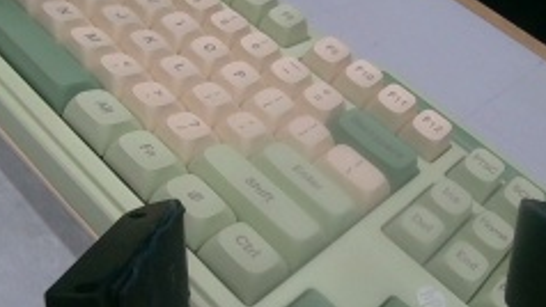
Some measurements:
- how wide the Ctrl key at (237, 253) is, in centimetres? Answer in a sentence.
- The width of the Ctrl key at (237, 253) is 2 centimetres.
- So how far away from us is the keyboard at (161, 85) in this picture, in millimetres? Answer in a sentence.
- The estimated depth of the keyboard at (161, 85) from the camera is 181 millimetres.
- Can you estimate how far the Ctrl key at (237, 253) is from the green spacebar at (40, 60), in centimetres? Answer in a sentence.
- The estimated distance from the Ctrl key at (237, 253) to the green spacebar at (40, 60) is 10 centimetres.
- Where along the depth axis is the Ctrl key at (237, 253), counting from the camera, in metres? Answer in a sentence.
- From where the picture was taken, the Ctrl key at (237, 253) is about 0.14 metres away.
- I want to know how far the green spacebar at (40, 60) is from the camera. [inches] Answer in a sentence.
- The green spacebar at (40, 60) is at a depth of 7 inches.
